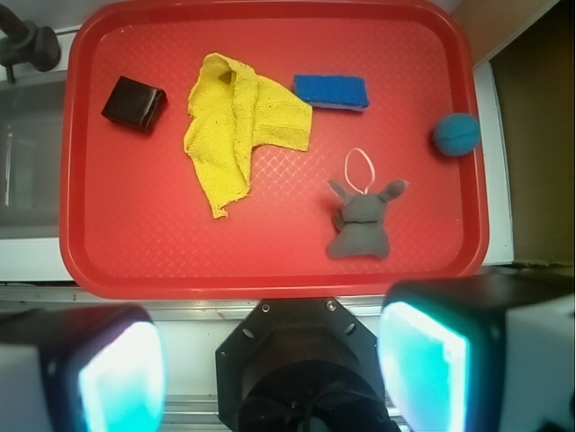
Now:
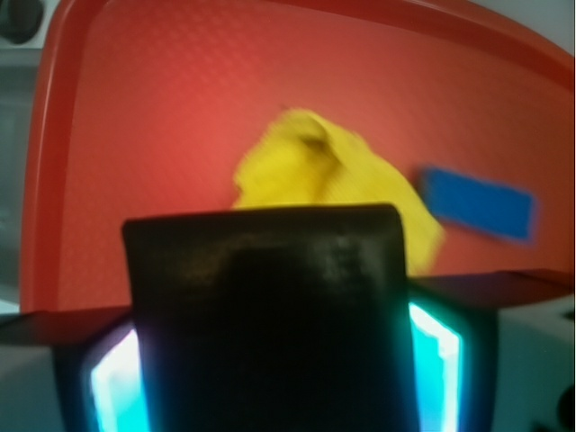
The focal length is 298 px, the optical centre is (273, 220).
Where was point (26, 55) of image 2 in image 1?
[52, 75]
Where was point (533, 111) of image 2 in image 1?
[356, 40]
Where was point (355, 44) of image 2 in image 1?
[242, 31]
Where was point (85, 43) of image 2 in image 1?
[91, 61]
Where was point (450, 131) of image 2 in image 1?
[308, 62]
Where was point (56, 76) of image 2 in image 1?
[76, 77]
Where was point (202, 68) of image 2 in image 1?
[161, 60]
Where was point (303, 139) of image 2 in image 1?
[220, 75]
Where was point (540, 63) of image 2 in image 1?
[351, 13]
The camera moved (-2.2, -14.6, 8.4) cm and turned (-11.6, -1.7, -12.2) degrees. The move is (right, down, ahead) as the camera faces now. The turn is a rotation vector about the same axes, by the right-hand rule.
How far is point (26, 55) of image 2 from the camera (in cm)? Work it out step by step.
Same point in image 1: (52, 75)
Lens distortion: too large to triangulate
Depth by eye ≈ 17.1 cm
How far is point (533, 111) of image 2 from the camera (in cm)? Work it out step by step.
Same point in image 1: (356, 40)
Lens distortion: too large to triangulate
Depth by eye ≈ 16.0 cm
